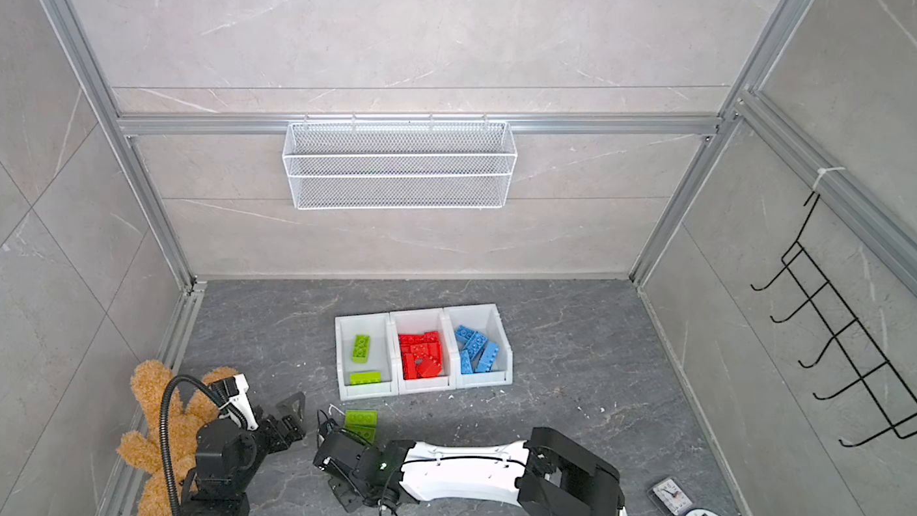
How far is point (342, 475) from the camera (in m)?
0.68
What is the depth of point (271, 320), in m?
1.15
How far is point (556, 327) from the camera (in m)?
1.14
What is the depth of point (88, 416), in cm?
88.5
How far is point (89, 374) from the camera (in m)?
0.87
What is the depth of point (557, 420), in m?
0.98
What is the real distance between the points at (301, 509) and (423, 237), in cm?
67.6
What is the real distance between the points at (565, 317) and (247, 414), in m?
0.78
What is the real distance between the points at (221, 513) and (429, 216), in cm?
78.4
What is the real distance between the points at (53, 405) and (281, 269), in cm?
60.5
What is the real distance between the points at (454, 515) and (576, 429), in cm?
31.2
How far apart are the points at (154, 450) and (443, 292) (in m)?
0.73
